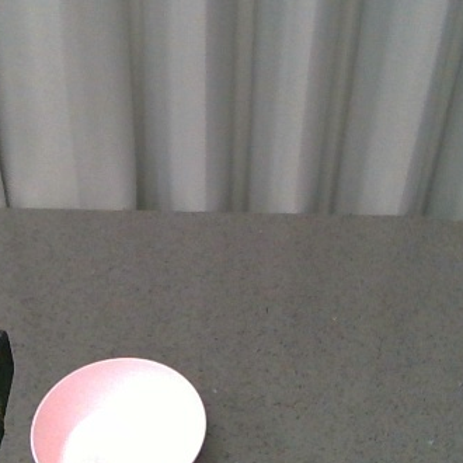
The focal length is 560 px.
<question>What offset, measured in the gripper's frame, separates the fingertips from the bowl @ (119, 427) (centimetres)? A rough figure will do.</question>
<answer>left 6, then down 29, then forward 22</answer>
